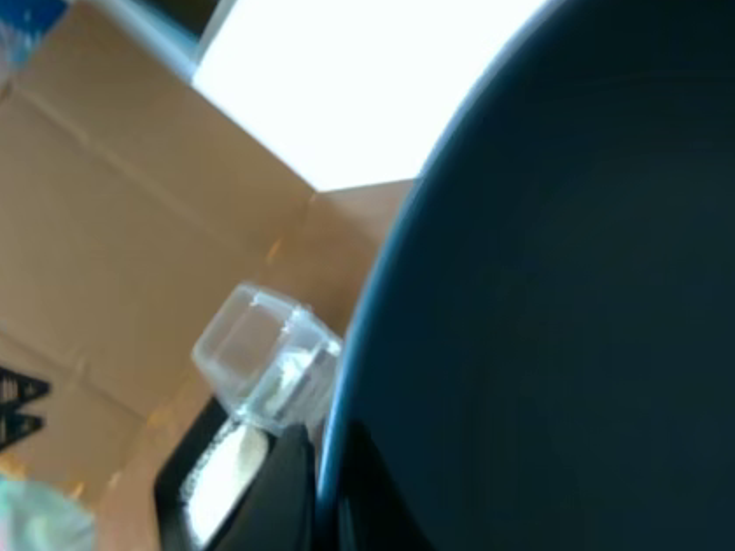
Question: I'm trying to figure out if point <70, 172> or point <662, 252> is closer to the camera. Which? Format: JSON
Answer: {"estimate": "point <662, 252>"}

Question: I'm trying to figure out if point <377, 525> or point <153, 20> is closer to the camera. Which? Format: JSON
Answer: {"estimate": "point <377, 525>"}

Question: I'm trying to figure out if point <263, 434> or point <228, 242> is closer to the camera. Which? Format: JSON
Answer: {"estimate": "point <263, 434>"}

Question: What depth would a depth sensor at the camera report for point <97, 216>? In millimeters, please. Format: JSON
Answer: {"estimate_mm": 1049}

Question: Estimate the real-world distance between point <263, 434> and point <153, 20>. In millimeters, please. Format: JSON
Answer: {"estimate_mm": 822}

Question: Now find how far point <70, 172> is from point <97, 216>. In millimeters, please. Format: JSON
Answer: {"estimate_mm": 95}

